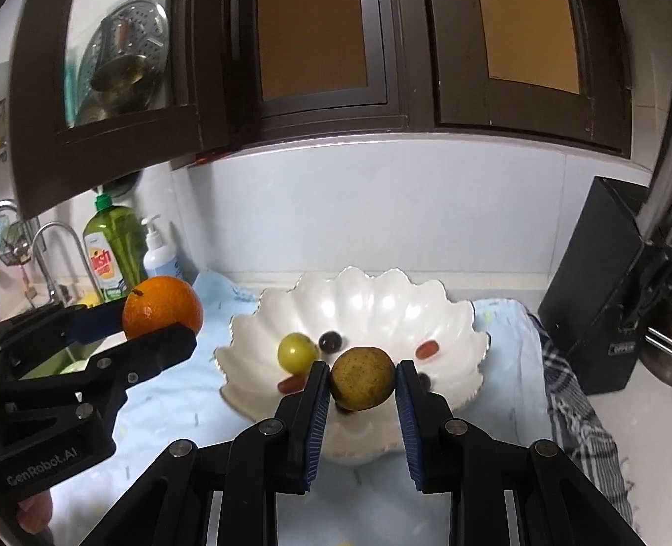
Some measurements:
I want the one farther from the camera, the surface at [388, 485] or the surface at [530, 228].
The surface at [530, 228]
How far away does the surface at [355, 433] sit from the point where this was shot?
25.3 cm
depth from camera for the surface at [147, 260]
43.5 cm
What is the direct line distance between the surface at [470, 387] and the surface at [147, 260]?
48.7 cm
